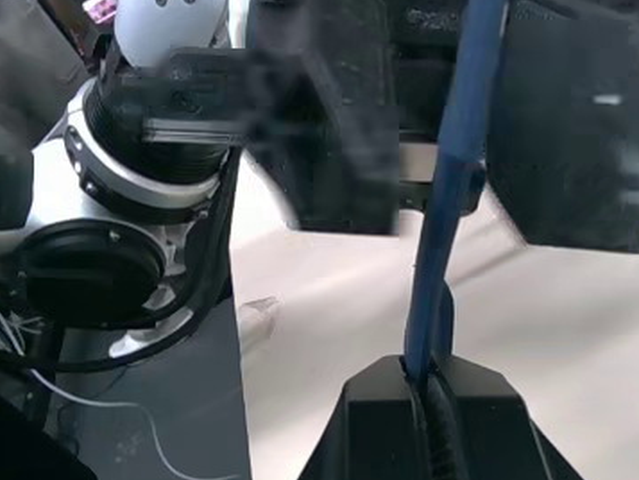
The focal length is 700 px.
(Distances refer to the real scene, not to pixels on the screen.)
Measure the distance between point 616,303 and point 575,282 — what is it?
21mm

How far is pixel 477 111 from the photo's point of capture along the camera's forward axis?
79 millimetres

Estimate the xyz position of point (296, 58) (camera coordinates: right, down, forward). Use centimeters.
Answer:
(-0.4, -2.9, 11.5)

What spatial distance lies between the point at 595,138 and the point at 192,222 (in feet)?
0.740

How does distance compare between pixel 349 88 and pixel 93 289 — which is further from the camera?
pixel 93 289

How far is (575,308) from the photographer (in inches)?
10.27

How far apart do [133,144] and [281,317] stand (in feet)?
0.424

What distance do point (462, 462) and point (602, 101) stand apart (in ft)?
0.191

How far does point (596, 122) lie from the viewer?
96mm

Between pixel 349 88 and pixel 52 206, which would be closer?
pixel 349 88

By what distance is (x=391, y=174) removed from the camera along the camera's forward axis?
0.287ft

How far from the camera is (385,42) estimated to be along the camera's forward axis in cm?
10.5

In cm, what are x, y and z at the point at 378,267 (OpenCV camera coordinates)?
(3.0, 1.4, 34.6)

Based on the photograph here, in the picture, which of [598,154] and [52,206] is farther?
[52,206]

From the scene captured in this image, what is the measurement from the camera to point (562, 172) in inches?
3.85

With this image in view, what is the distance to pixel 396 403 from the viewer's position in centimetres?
7.5

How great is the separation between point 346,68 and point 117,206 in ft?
0.635

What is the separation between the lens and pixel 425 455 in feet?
0.221

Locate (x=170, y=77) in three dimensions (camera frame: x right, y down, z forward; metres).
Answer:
(-0.026, -0.028, 0.125)

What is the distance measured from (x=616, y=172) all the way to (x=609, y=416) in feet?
0.508

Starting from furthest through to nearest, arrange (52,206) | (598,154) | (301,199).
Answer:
1. (52,206)
2. (301,199)
3. (598,154)

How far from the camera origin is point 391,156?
0.086 m

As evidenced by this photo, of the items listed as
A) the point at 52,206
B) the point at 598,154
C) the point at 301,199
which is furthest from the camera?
the point at 52,206
